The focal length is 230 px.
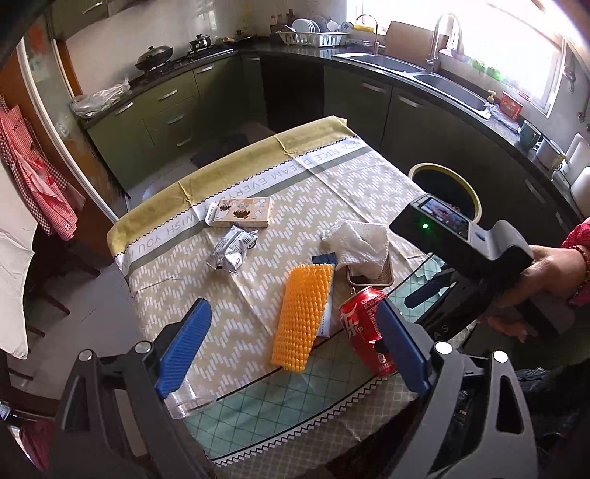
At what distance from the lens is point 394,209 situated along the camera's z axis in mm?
398

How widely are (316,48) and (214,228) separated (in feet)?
4.532

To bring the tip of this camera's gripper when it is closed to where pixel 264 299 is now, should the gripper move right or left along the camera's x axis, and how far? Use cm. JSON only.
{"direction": "left", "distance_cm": 4.1}

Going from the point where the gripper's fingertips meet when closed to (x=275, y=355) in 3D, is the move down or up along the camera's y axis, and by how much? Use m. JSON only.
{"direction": "down", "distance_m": 0.104}

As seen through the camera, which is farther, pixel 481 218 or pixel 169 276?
pixel 481 218

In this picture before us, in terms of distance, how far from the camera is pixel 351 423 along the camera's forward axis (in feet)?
0.709

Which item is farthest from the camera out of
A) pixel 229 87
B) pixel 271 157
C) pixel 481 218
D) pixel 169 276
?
pixel 229 87

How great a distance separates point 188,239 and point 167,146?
154.4 cm

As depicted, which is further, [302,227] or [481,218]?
[481,218]

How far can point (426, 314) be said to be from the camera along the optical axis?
160 millimetres

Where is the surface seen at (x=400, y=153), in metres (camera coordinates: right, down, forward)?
(0.496, -0.404, 0.908)

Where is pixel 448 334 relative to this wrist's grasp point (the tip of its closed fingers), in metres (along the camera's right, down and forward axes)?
(0.126, 0.041, 0.009)

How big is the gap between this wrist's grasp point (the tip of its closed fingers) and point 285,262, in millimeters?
222

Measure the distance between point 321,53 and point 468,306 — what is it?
4.361 feet

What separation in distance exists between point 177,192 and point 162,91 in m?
1.354

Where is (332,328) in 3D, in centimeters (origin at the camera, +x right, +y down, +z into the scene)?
(5.4, 12.0, 29.3)

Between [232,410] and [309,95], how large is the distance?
1394 mm

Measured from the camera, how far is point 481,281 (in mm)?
123

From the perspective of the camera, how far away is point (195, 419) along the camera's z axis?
222 mm

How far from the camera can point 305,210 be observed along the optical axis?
0.406 meters

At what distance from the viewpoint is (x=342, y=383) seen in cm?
25.0

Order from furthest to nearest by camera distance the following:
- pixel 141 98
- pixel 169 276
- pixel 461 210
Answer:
pixel 141 98 > pixel 461 210 > pixel 169 276

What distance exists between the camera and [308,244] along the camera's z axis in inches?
14.47

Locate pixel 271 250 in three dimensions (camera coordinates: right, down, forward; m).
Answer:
(-0.034, 0.014, 0.365)

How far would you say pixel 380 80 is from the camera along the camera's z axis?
2.376ft

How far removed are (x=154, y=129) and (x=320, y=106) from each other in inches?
47.20

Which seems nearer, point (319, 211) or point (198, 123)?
point (319, 211)
